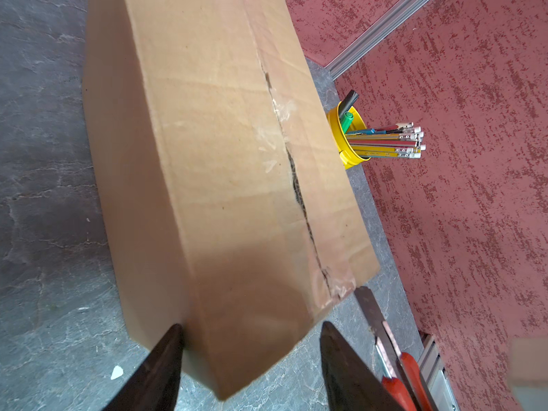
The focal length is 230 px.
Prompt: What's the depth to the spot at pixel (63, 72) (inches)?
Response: Roughly 8 inches.

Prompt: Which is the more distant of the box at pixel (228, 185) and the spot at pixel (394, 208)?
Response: The farther one is the spot at pixel (394, 208).

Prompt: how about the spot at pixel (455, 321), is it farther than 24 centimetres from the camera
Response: Yes

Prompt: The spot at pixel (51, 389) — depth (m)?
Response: Approximately 0.15 metres.

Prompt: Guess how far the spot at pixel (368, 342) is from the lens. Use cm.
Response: 43 centimetres.

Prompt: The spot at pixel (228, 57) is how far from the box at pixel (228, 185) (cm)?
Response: About 7 centimetres.

